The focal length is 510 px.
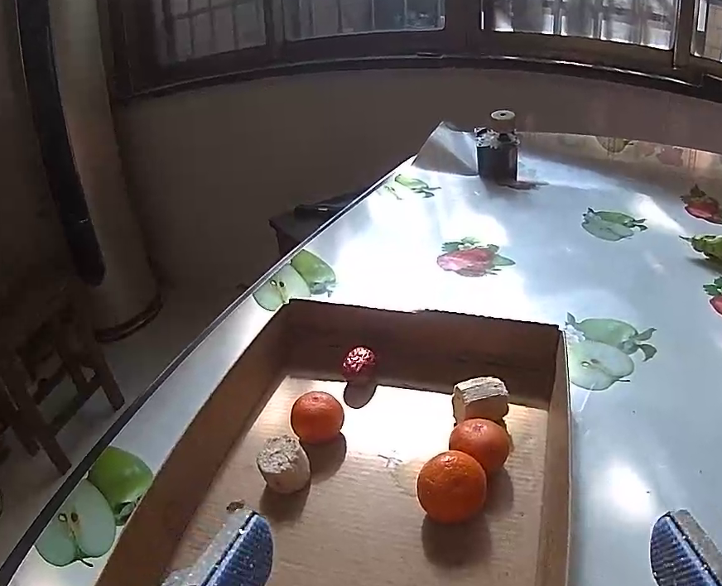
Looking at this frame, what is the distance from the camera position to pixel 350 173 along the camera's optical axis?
5.119 ft

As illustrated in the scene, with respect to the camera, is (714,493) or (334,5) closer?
(714,493)

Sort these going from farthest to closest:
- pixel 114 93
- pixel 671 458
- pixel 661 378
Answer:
pixel 114 93, pixel 661 378, pixel 671 458

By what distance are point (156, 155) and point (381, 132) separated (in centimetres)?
93.1

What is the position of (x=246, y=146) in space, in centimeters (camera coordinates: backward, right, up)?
(-166.5, -40.1, 50.0)

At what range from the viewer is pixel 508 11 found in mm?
1279

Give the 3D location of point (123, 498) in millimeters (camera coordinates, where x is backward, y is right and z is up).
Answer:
(-269, -150, -116)

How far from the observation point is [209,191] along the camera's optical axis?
1.81 metres

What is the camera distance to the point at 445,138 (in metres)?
0.73

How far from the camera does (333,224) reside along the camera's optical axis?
0.52 m

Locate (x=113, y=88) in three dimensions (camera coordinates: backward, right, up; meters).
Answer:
(-1.743, -1.010, 0.827)

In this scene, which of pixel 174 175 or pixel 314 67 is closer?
pixel 314 67

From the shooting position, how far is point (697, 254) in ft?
1.53

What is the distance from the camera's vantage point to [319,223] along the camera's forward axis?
4.307 feet

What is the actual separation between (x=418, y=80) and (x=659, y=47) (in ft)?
2.25

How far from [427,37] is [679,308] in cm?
128.4

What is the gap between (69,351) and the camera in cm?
154.4

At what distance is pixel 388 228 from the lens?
559 mm

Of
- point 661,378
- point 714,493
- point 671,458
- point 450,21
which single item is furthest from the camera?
point 450,21

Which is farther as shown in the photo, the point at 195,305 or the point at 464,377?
the point at 195,305

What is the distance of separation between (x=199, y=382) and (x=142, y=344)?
162.3cm

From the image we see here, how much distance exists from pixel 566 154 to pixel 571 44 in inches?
30.66

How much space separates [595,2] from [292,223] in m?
1.04
